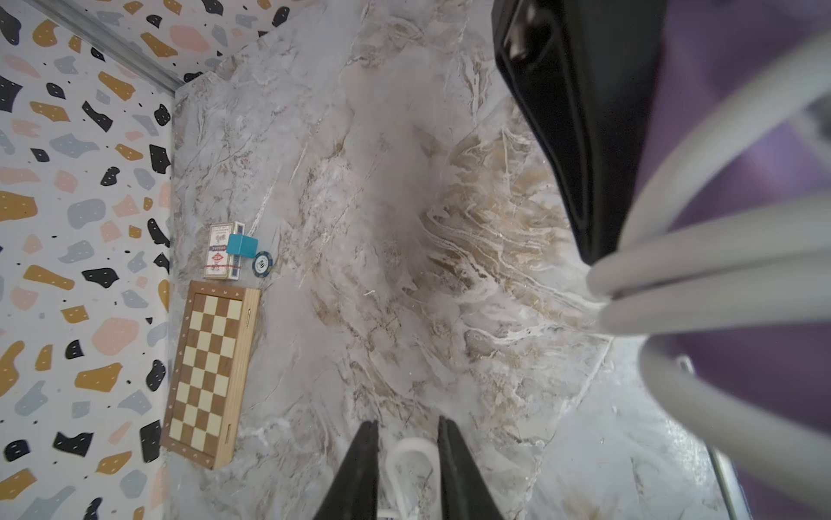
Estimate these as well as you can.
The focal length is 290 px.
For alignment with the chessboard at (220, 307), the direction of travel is left.
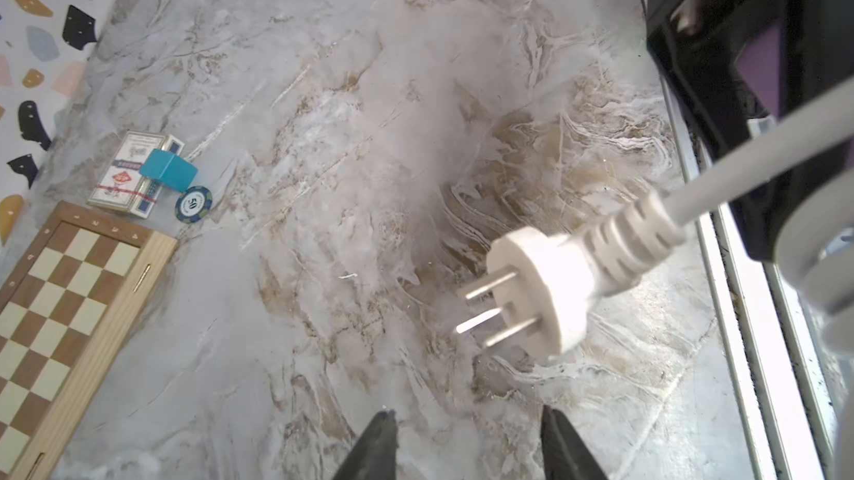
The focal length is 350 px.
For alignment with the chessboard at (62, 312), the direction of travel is left.
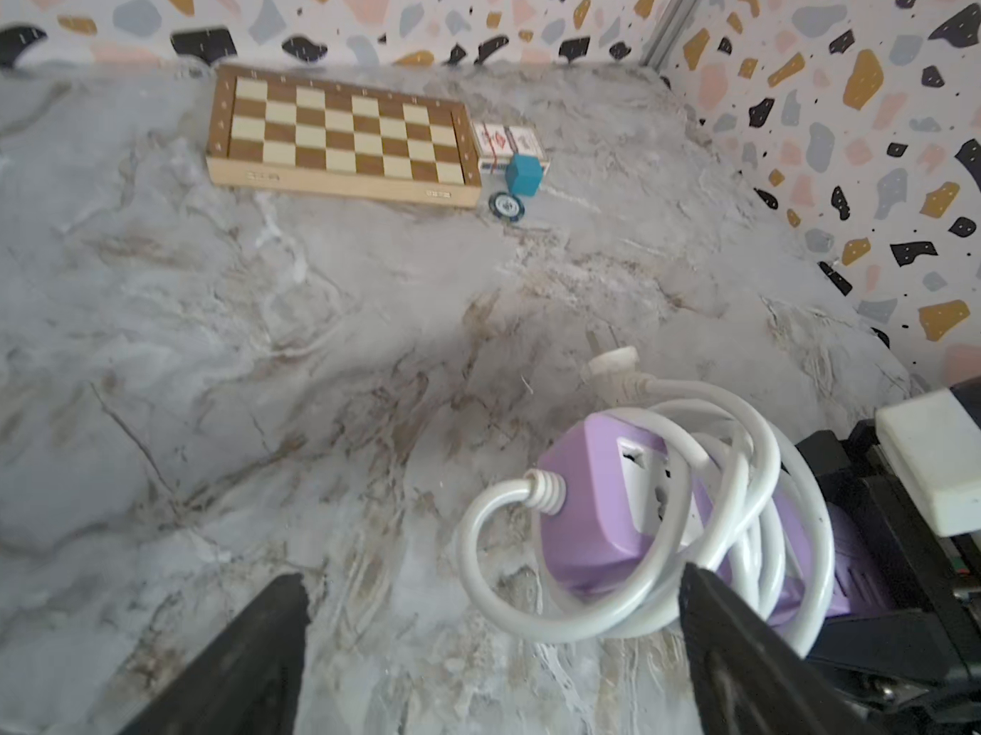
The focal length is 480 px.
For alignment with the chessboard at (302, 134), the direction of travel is left.
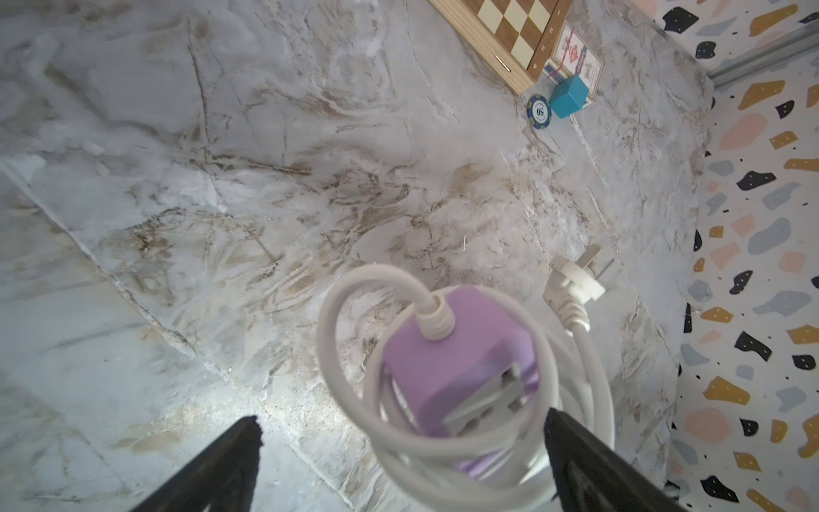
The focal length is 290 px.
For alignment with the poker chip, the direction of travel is right.
